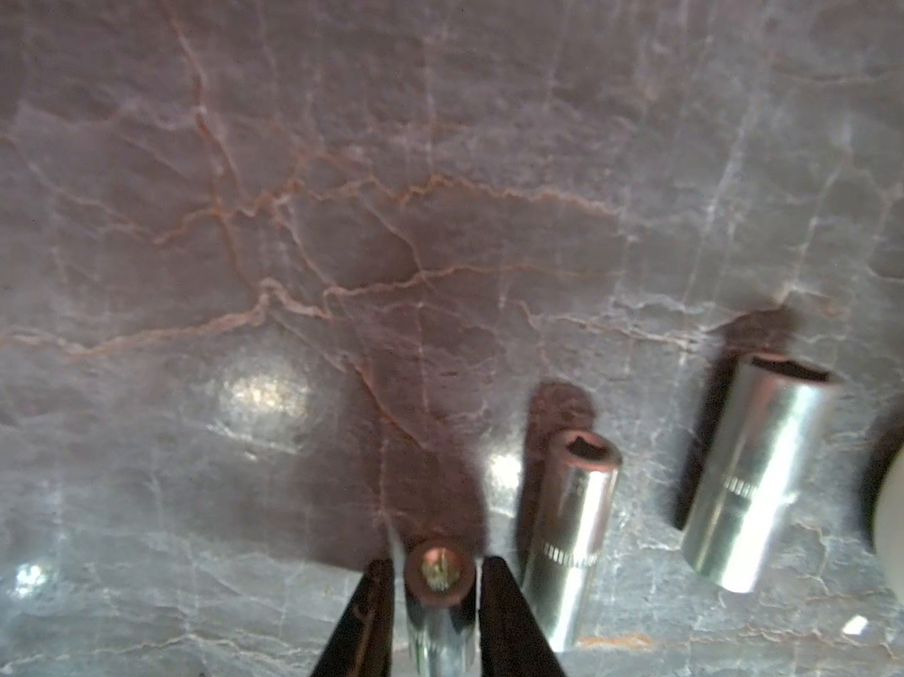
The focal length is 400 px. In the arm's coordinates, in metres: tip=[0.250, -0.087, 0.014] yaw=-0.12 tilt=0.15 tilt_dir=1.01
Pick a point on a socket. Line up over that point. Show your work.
Socket: at (438, 614)
Where the gripper would land: (437, 577)
Error right in the image: about 0.000 m
Error up in the image: about 0.001 m
Image right, in the arm's axes = (cos(yaw), sin(yaw)) = (cos(-0.12), sin(-0.12)) = (0.993, -0.120)
Image up, in the arm's axes = (-sin(yaw), cos(yaw)) = (0.120, 0.993)
Move = error right * image right + error up * image up = 0.000 * (0.993, -0.120) + 0.001 * (0.120, 0.993) = (0.000, 0.001) m
Goal = tip + move = (0.250, -0.087) + (0.000, 0.001) = (0.250, -0.086) m
Length of the move = sqrt(0.000^2 + 0.001^2) = 0.001 m
Lined up before moving (within 0.02 m)? 0.001 < 0.02, so yes
